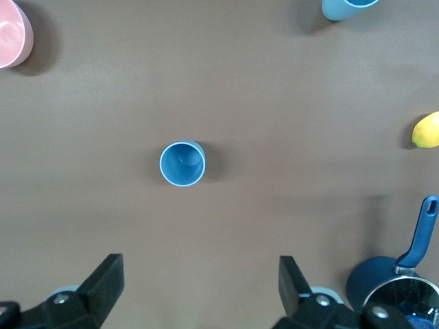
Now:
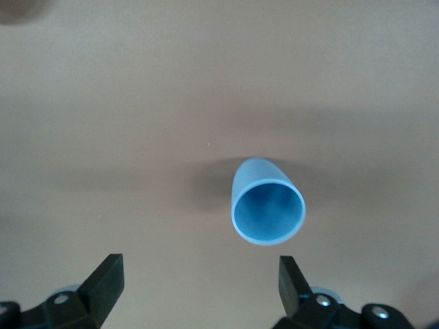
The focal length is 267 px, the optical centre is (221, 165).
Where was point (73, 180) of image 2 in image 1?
[71, 169]
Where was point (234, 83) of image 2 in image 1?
[166, 95]
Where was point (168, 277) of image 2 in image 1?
[140, 240]
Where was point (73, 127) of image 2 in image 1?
[70, 133]
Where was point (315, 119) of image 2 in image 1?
[222, 113]
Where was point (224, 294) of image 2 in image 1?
[183, 252]
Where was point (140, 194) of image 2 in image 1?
[115, 175]
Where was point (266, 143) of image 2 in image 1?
[193, 132]
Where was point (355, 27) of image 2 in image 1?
[234, 54]
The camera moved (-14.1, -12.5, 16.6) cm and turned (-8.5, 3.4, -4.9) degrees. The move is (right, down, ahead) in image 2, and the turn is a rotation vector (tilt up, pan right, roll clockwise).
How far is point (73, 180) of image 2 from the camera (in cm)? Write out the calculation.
Same point in image 1: (71, 169)
Lens distortion: small
With the camera's turn undone = (71, 169) rotated by (8.5, -3.4, 4.9) degrees = (49, 114)
Parallax in y = 114 - 180 = -66 px
Pixels from centre = 114 - 165 = -51 px
Depth = (focal length * move down - pixels from centre * move ahead) / parallax = (267 * (-12.5) - (-51) * 16.6) / (-66) = (-3337.5 - (-846.6)) / (-66) = -2490.9 / (-66) = 37.7 cm
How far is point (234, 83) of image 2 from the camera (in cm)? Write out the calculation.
Same point in image 1: (166, 95)
Lens distortion: small
With the camera's turn undone = (166, 95) rotated by (8.5, -3.4, 4.9) degrees = (154, 44)
Parallax in x = 154 - 234 = -80 px
Pixels from centre = 154 - 221 = -67 px
Depth = (focal length * move right - pixels from centre * move ahead) / parallax = (267 * (-14.1) - (-67) * 16.6) / (-80) = (-3764.7 - (-1112.2)) / (-80) = -2652.5 / (-80) = 33.2 cm
